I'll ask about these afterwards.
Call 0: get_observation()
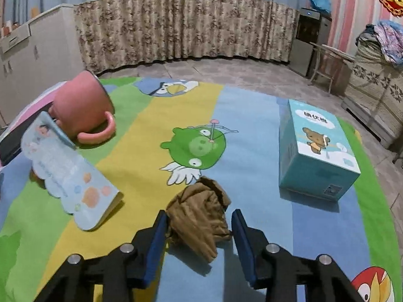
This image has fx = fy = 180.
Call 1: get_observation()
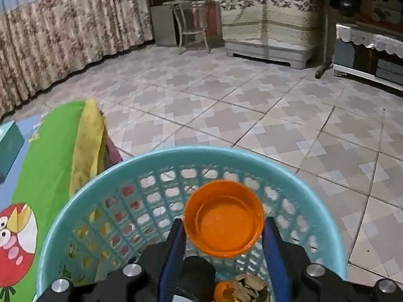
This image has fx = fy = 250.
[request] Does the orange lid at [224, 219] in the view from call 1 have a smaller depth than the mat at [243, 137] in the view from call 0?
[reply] yes
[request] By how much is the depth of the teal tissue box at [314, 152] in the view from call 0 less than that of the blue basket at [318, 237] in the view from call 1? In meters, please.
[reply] 0.051m
